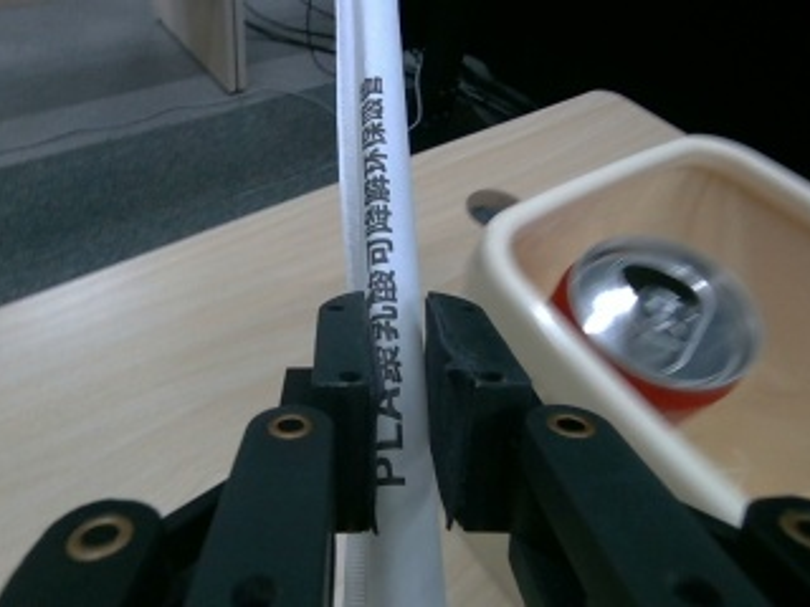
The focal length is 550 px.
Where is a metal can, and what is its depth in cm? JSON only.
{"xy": [656, 307], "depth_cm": 16.0}
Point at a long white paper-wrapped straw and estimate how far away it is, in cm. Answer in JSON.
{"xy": [393, 577], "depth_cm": 8.4}
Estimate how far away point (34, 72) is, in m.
1.619
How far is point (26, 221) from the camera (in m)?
1.239
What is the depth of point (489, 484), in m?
0.080
